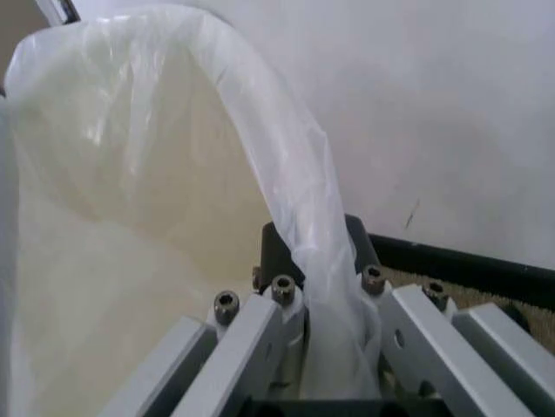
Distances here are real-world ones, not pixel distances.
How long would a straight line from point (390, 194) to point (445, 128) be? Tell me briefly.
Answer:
About 4.6 inches.
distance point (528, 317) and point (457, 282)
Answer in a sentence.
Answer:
That's roughly 3.4 inches.
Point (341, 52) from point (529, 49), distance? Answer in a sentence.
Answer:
The distance is about 7.8 inches.
